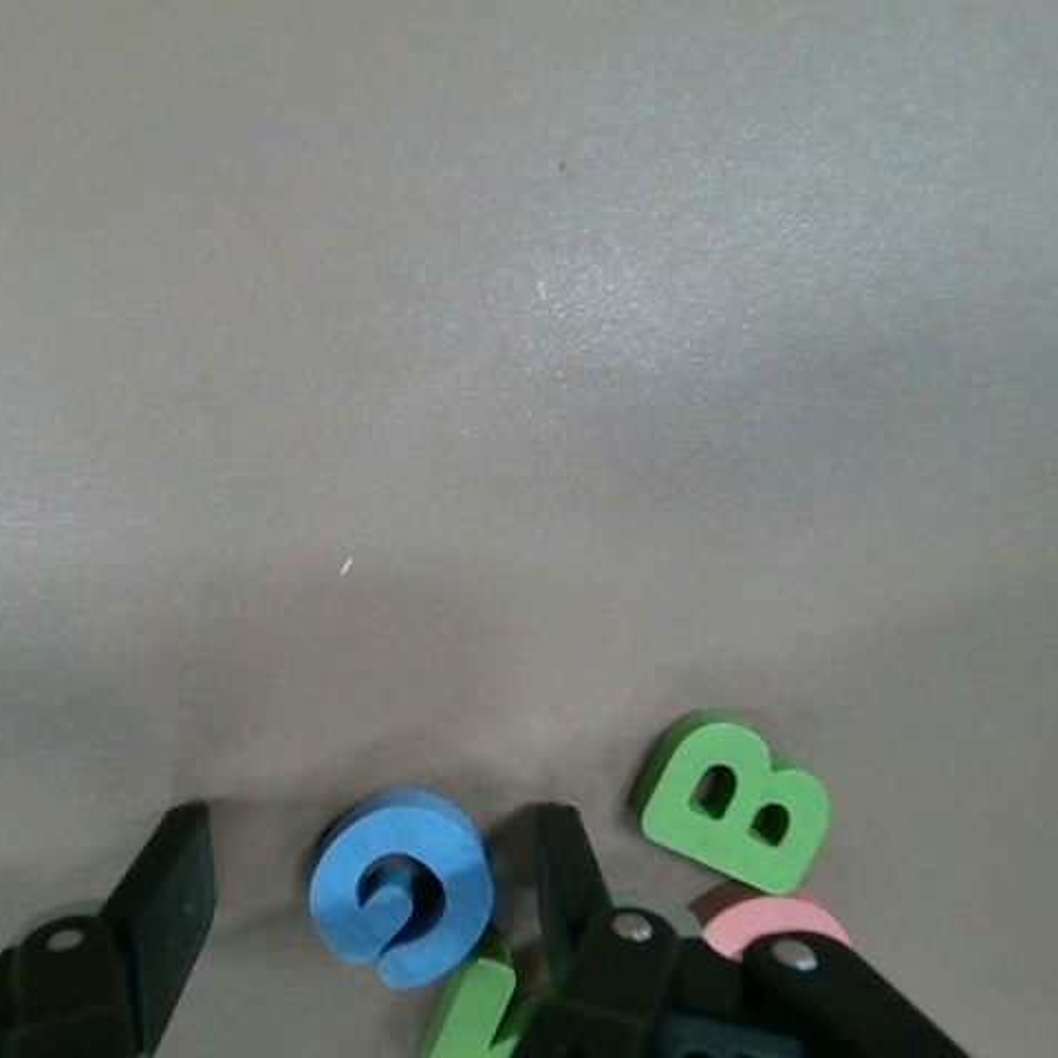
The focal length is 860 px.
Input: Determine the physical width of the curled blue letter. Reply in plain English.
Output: For the curled blue letter, the width is 1.3 inches.
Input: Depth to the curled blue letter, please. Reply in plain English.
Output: The z-distance from the camera to the curled blue letter is 6.0 inches.
